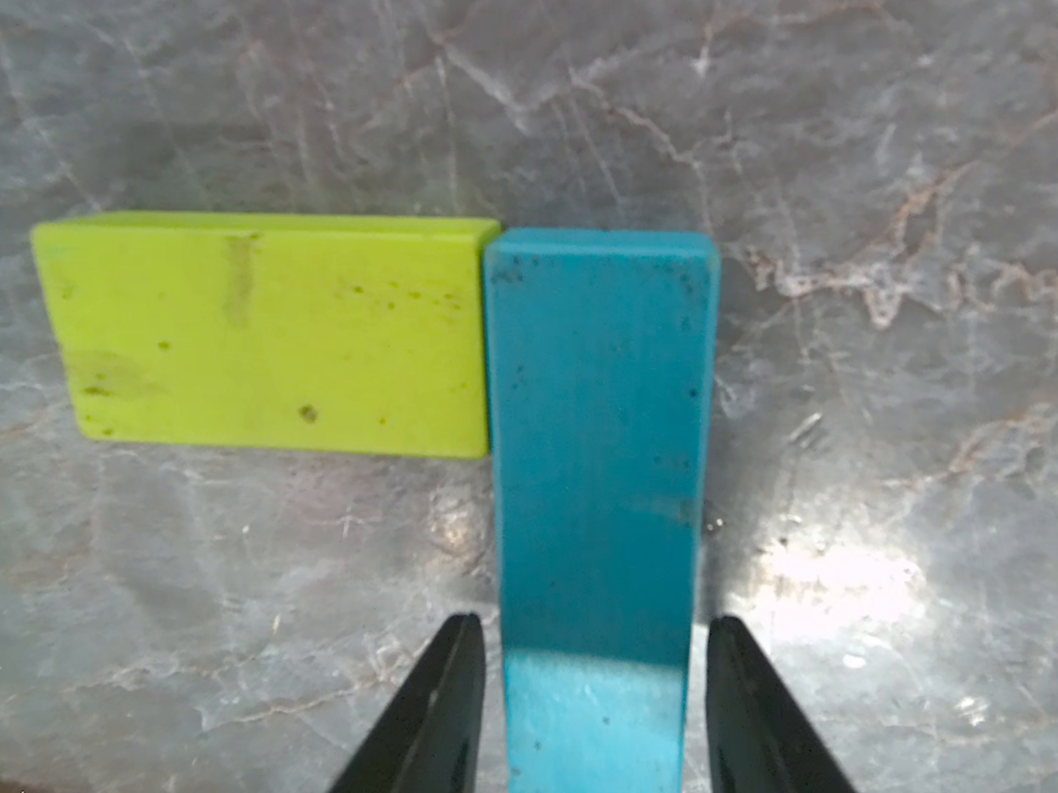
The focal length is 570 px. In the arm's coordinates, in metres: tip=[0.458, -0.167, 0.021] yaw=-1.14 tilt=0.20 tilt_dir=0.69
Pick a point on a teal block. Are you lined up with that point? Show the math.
Teal block: pixel (599, 407)
Where the gripper would land: (588, 649)
Error right in the image ≈ 0.002 m
Error up in the image ≈ 0.045 m
Image right, in the arm's axes = (cos(yaw), sin(yaw)) = (cos(-1.14), sin(-1.14)) = (0.418, -0.909)
Image up, in the arm's axes = (-sin(yaw), cos(yaw)) = (0.909, 0.418)
Move = error right × image right + error up × image up = 0.002 × (0.418, -0.909) + 0.045 × (0.909, 0.418) = (0.042, 0.017) m
Goal = tip + move = (0.458, -0.167) + (0.042, 0.017) = (0.500, -0.150) m
Distance to move = √(0.042² + 0.017²) = 0.045 m
Lined up (within 0.02 m)? 0.045 ≥ 0.02, so no
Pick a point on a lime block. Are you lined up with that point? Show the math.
Lime block: pixel (269, 337)
Where the gripper would land: (588, 649)
Error right in the image ≈ -0.042 m
Error up in the image ≈ 0.053 m
Image right, in the arm's axes = (cos(yaw), sin(yaw)) = (cos(-1.14), sin(-1.14)) = (0.418, -0.909)
Image up, in the arm's axes = (-sin(yaw), cos(yaw)) = (0.909, 0.418)
Move = error right × image right + error up × image up = -0.042 × (0.418, -0.909) + 0.053 × (0.909, 0.418) = (0.031, 0.060) m
Goal = tip + move = (0.458, -0.167) + (0.031, 0.060) = (0.489, -0.107) m
Distance to move = √(0.031² + 0.060²) = 0.068 m
Lined up (within 0.02 m)? 0.068 ≥ 0.02, so no
